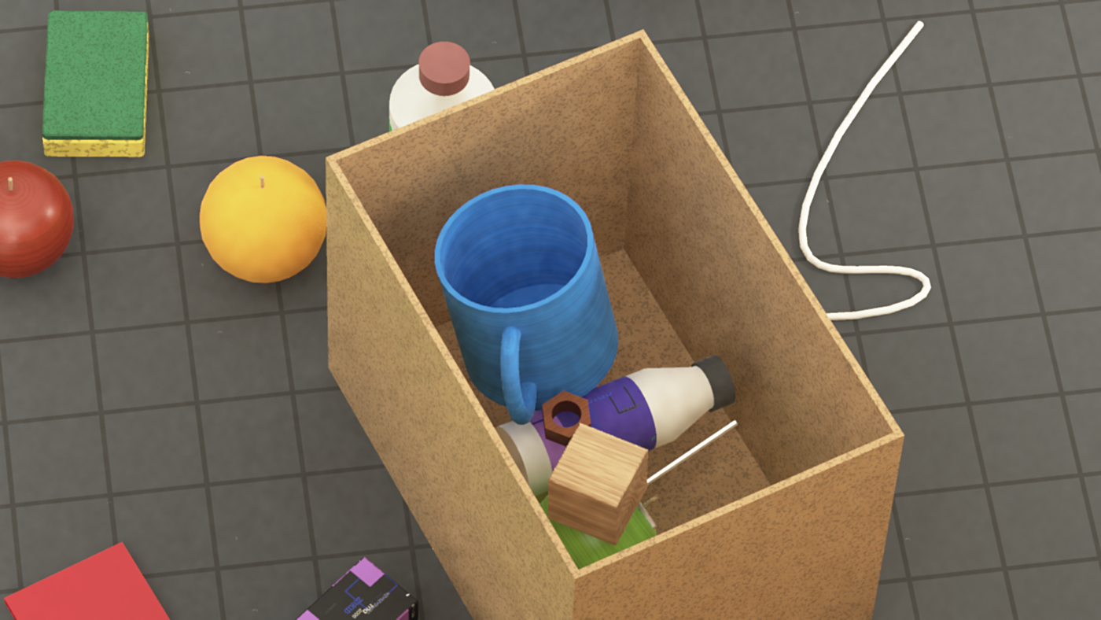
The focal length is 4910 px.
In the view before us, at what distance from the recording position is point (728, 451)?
288.6 centimetres

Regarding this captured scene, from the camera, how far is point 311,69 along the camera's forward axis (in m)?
3.029

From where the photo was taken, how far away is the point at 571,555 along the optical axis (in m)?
2.722

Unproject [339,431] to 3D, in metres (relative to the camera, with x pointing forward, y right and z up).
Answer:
(2.888, -0.124, -0.072)

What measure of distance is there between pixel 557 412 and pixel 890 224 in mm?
318

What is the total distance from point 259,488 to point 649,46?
0.351 metres

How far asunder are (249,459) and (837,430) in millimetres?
368

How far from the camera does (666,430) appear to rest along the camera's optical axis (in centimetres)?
278.2

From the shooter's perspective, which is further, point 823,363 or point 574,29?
point 574,29

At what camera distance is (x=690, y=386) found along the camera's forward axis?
2.789m

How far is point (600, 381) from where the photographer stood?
2.909 meters

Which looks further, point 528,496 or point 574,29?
point 574,29

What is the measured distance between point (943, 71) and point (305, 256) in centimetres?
42.7

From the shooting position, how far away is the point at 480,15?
3055 mm

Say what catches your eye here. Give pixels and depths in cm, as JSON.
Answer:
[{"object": "sponge", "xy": [95, 83], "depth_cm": 298.8}, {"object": "bottle", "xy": [626, 414], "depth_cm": 277.0}]

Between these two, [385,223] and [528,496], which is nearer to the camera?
[528,496]

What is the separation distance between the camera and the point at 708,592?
2678 millimetres

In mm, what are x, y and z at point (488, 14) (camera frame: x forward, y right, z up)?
(3056, -38, 184)
